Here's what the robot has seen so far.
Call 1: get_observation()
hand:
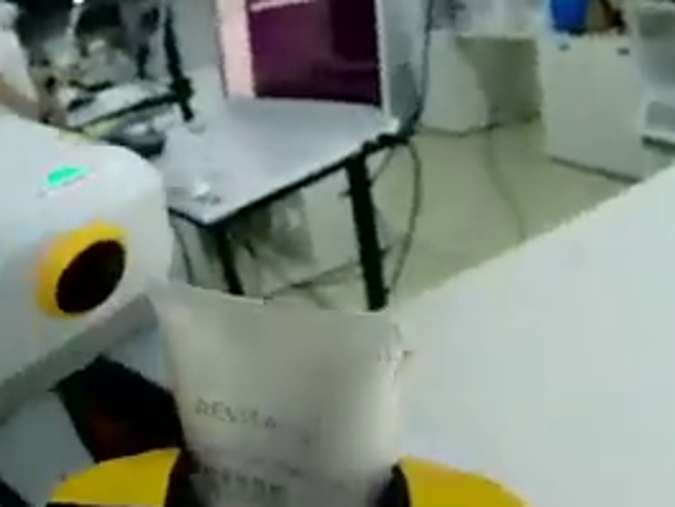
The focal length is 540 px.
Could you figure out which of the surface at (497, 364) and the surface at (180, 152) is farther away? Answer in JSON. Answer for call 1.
{"result": "surface at (180, 152)"}
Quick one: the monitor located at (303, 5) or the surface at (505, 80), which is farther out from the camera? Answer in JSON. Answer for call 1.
{"result": "surface at (505, 80)"}
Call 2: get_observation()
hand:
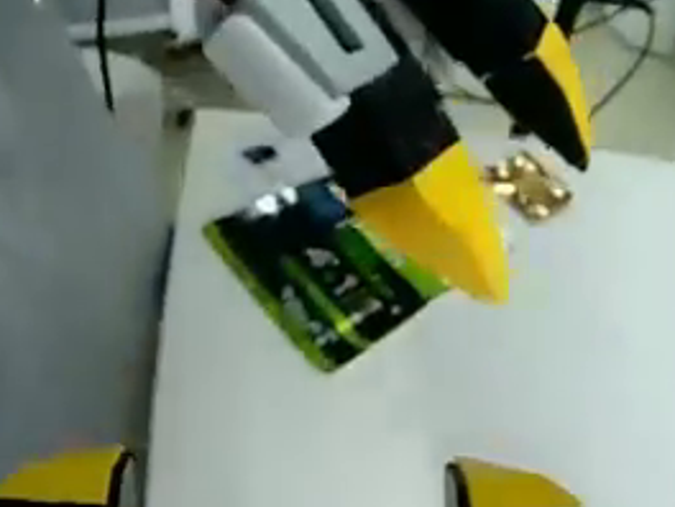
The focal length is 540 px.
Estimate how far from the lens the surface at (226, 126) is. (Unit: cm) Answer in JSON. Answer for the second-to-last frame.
{"result_cm": 69.7}
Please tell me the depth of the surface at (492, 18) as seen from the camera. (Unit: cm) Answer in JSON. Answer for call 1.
{"result_cm": 299.5}
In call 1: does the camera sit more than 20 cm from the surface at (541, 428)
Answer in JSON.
{"result": true}
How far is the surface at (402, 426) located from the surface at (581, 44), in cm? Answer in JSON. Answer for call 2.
{"result_cm": 312.4}
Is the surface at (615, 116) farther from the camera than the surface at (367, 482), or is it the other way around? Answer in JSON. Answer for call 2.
{"result": "surface at (615, 116)"}
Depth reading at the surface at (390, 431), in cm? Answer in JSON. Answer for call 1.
{"result_cm": 11.5}
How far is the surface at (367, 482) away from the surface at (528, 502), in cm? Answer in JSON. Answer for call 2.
{"result_cm": 14.3}
